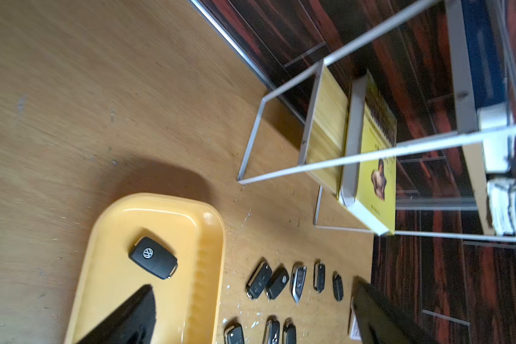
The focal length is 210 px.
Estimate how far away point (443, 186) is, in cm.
68.7
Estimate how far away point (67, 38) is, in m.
0.270
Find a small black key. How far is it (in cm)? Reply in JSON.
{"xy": [149, 254], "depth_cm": 28.9}
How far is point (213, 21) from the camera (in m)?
0.425
